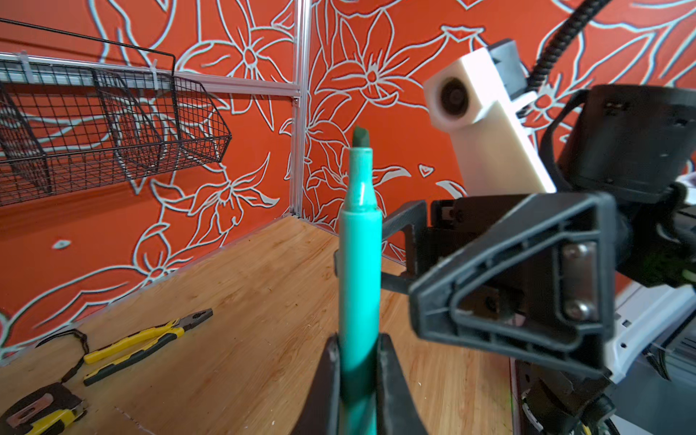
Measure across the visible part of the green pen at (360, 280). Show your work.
Physical size ≈ 1.4 cm
Opposite edges: (339, 280), (380, 281)
Size in the image = √((380 - 339)² + (281 - 280)²) = 41 px
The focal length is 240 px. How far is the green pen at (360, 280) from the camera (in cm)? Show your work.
Distance from the camera = focal length × physical size / size in the image = 240 × 1.4 / 41 = 8.2 cm
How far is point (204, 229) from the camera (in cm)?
64.2
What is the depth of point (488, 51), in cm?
12.7
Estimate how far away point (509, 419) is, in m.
0.398
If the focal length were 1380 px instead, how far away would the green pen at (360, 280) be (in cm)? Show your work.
Distance from the camera = focal length × physical size / size in the image = 1380 × 1.4 / 41 = 47.1 cm
